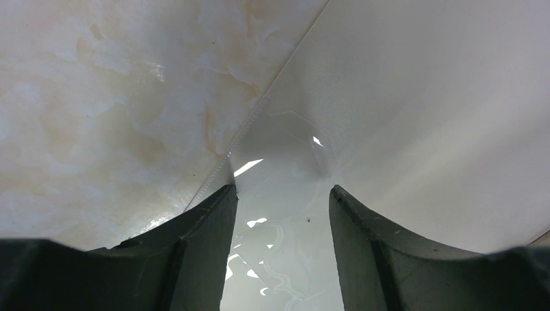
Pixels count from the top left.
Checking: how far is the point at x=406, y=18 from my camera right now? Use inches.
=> About 4.8 in.
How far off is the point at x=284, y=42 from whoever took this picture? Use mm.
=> About 117 mm.
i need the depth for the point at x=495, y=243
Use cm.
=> About 22.9 cm.
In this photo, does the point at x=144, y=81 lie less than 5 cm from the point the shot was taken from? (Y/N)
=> N.
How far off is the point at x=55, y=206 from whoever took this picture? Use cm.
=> About 13.8 cm.
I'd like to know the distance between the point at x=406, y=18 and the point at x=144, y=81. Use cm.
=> About 11.5 cm.
